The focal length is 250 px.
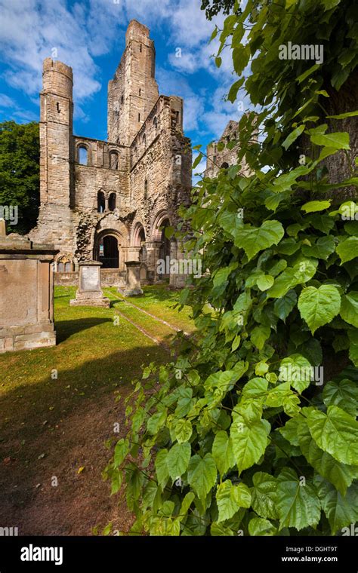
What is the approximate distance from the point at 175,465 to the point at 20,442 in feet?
8.89

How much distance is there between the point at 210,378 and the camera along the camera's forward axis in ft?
3.89

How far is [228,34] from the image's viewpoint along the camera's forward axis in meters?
1.27

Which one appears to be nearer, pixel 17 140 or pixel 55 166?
pixel 55 166

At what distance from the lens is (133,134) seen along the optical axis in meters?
24.7

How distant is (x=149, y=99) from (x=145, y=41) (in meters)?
5.84

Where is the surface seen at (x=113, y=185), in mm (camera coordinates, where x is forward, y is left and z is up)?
(23688, 6128, 9529)

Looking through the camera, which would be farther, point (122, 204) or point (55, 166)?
point (122, 204)

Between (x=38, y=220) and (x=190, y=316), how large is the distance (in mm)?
22034

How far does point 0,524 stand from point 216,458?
2253 millimetres

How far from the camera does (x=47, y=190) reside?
20078 mm

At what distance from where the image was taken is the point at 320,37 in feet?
3.51

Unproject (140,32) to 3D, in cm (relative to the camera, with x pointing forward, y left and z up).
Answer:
(2469, 373, 2492)

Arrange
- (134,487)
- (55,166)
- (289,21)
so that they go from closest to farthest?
(289,21), (134,487), (55,166)

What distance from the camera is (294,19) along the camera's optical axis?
1.08m

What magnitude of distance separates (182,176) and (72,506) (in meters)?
16.3

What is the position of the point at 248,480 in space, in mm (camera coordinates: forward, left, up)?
(1022, -280, -787)

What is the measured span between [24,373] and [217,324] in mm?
4377

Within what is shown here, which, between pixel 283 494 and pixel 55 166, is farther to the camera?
pixel 55 166

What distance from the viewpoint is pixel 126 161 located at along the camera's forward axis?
24.5 m

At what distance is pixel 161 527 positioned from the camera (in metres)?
1.04

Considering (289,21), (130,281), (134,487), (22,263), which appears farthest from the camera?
(130,281)

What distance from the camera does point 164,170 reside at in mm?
16281
